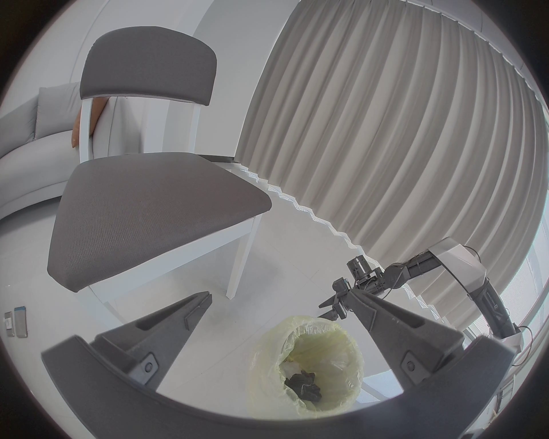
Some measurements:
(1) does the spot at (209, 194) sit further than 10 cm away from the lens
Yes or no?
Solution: yes
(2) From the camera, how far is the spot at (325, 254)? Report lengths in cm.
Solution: 101.6
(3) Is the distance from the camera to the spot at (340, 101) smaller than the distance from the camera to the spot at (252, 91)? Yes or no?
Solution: yes
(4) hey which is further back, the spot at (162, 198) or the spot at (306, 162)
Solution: spot at (306, 162)
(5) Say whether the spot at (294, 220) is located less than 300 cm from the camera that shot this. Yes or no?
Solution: yes
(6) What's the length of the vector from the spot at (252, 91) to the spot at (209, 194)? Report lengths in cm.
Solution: 212.7
